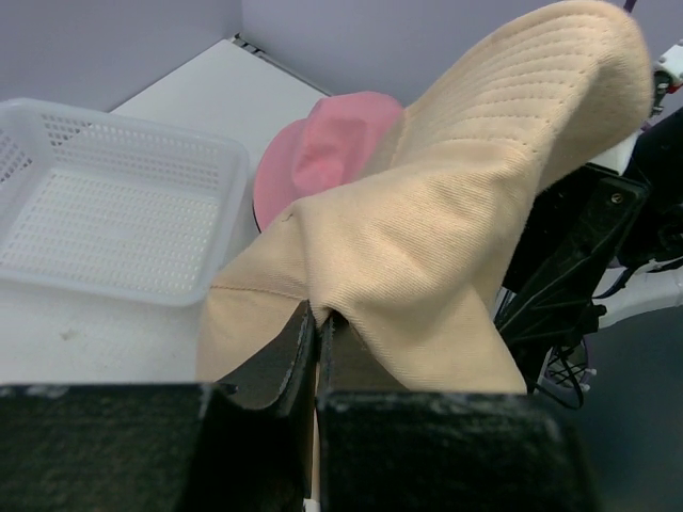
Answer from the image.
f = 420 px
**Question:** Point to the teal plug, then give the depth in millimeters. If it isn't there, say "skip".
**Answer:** skip

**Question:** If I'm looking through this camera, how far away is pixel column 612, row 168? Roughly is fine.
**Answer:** 255 millimeters

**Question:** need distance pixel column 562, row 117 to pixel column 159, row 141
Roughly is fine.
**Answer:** 584 millimeters

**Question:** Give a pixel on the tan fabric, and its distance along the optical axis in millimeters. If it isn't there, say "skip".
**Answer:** column 448, row 235, 133 millimeters

